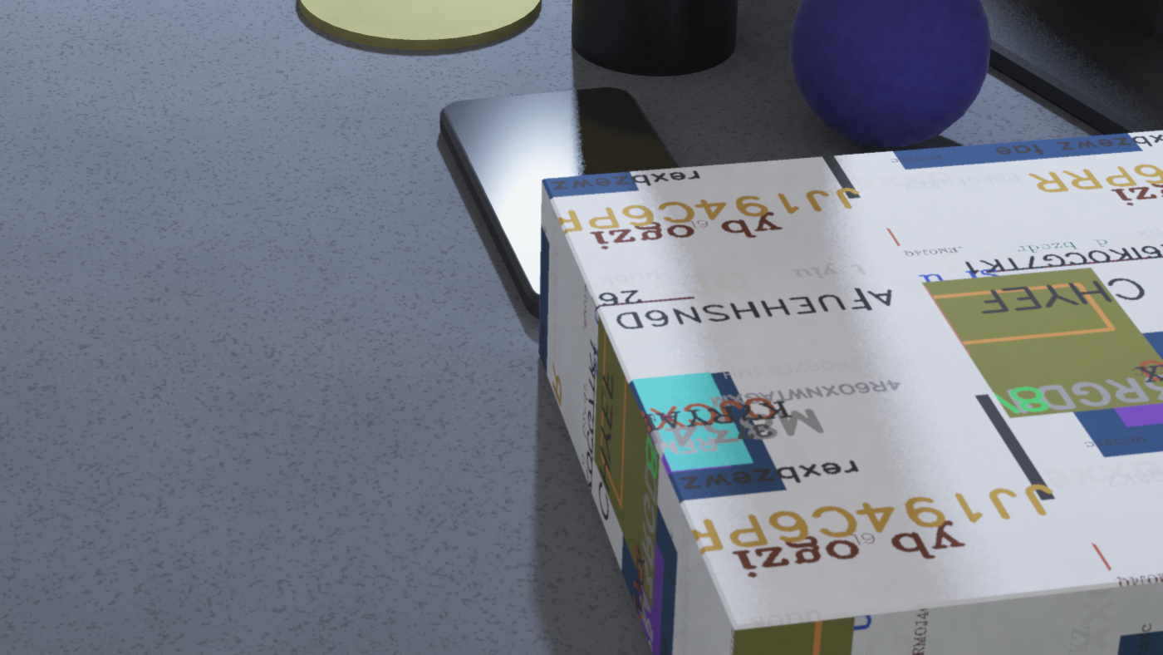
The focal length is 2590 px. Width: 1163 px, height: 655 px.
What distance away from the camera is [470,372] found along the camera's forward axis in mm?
745

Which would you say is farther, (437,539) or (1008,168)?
(1008,168)

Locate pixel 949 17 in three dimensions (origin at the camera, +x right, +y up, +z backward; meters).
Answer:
(0.119, 0.100, -0.837)

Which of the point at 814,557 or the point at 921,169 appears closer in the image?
the point at 814,557

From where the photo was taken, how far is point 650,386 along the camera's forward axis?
24.83 inches

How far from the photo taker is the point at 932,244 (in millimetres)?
696

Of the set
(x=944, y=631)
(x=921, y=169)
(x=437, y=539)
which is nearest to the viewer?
(x=944, y=631)

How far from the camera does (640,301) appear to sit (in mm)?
666

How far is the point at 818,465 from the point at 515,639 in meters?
0.09

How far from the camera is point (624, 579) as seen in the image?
0.66 m

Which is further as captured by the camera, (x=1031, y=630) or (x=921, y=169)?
(x=921, y=169)

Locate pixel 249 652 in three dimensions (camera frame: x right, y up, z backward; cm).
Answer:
(-8.1, -7.9, -63.1)

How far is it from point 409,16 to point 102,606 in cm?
35.9

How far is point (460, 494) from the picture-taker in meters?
0.69

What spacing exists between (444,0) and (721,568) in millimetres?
440

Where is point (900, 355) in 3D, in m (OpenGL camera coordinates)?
(0.079, -0.007, -0.646)

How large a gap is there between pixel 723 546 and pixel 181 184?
32.6 cm

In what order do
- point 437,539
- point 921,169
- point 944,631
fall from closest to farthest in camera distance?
point 944,631 < point 437,539 < point 921,169

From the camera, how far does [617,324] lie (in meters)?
0.66

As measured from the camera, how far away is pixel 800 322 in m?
0.66

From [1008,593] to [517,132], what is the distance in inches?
13.48

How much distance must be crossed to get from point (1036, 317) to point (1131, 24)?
30.9 centimetres

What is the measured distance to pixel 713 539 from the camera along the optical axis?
57.6 centimetres
